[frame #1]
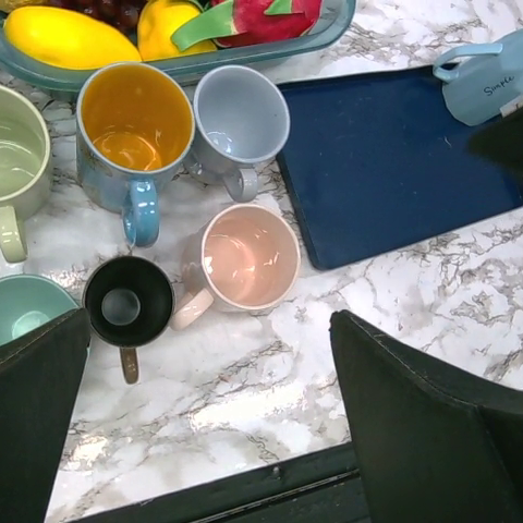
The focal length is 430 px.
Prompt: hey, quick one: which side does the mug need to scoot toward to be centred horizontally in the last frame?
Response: right

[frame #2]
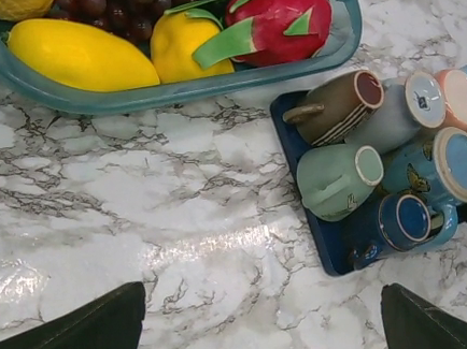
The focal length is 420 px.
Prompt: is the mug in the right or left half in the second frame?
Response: right

